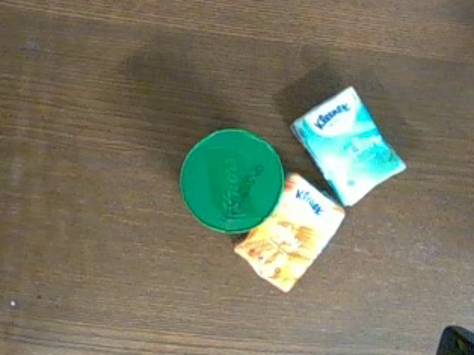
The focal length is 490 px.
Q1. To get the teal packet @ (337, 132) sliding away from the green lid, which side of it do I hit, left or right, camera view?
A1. Left.

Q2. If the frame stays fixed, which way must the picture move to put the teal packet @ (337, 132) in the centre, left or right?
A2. Left.

